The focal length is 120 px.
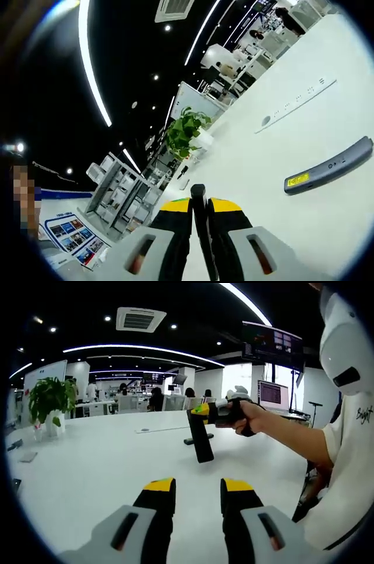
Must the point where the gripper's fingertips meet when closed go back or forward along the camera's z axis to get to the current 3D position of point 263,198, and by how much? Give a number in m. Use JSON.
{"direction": "forward", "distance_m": 0.047}

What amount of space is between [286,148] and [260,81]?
641 millimetres

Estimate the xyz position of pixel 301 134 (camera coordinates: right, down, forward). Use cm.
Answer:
(19.0, -1.7, 16.6)

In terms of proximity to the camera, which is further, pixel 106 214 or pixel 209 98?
pixel 106 214

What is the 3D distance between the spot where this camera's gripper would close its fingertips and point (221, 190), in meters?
0.215

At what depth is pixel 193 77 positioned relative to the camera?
517.9 cm

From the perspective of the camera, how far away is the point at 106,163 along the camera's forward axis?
2012 mm

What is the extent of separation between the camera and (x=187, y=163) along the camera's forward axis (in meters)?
1.228

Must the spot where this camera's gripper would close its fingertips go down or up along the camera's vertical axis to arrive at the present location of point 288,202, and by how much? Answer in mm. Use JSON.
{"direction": "down", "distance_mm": 27}

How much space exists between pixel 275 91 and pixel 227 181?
1.209 feet

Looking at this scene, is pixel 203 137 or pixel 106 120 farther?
pixel 106 120

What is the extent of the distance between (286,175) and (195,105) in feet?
5.127

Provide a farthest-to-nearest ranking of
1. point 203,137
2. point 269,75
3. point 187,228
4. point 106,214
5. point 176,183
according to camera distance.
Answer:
1. point 106,214
2. point 176,183
3. point 203,137
4. point 269,75
5. point 187,228

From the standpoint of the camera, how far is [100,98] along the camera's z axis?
1521 mm

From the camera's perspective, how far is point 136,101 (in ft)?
10.352

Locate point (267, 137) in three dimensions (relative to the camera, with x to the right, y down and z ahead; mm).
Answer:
(175, -16, 277)

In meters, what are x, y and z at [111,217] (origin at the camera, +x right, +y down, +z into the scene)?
(-1.820, 1.561, 1.744)

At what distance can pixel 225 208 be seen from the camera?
0.084 metres

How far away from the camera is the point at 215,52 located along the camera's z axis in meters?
4.509

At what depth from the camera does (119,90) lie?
2319 mm

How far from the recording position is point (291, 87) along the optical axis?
266 millimetres

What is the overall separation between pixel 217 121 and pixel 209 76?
298.8 centimetres

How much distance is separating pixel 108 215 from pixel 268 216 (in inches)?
115.11

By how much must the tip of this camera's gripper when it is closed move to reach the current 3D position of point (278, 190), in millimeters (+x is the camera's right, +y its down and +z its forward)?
(116, 19, 27)

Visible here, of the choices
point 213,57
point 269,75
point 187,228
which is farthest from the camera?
point 213,57

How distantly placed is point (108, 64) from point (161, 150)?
4247 millimetres
